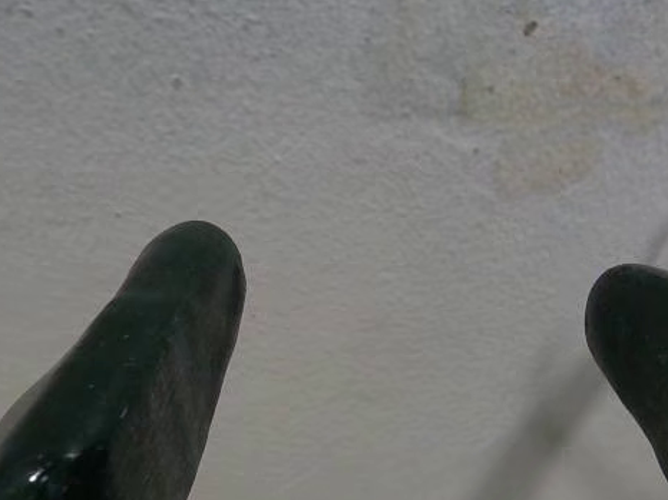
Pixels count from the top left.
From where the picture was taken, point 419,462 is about 280 millimeters away.
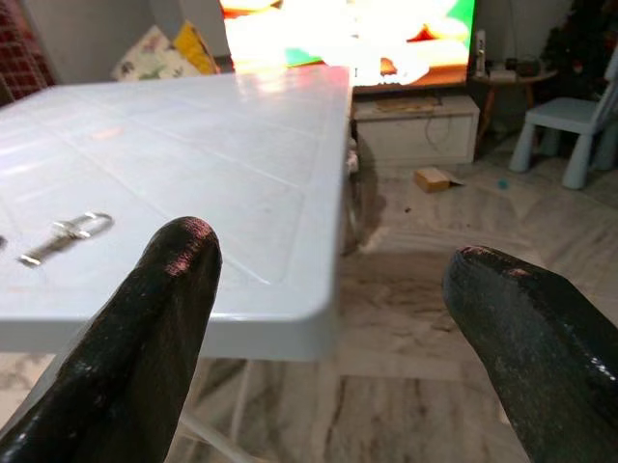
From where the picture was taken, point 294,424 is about 927 millimeters away.
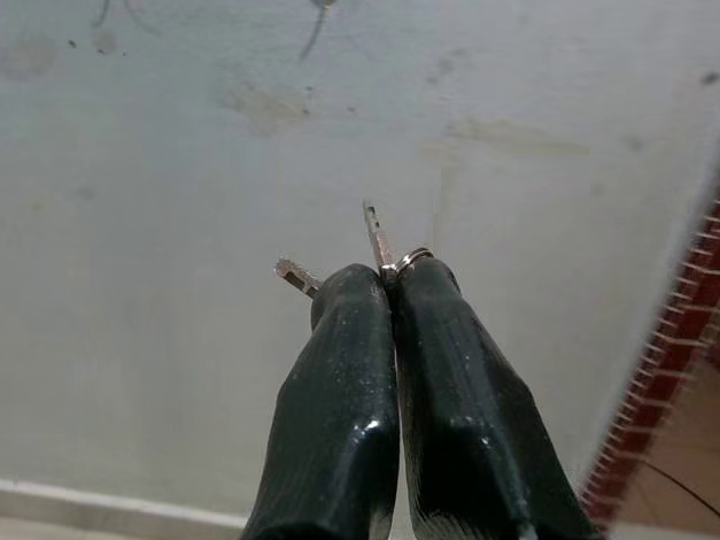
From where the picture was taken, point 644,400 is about 654 millimeters away.
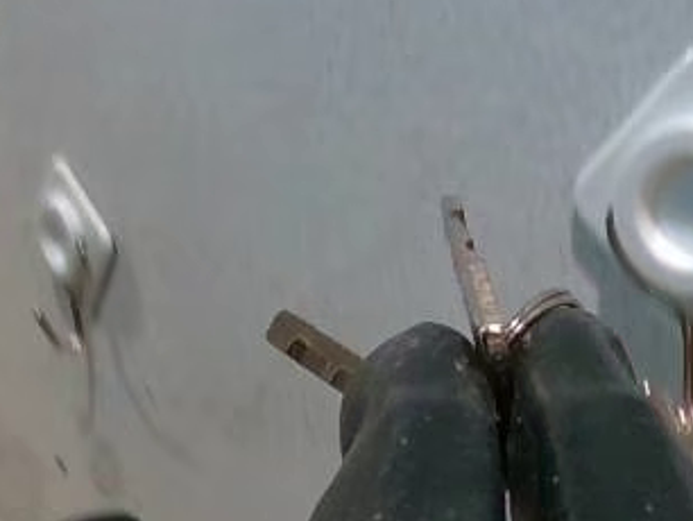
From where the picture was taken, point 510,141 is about 173 millimeters away.
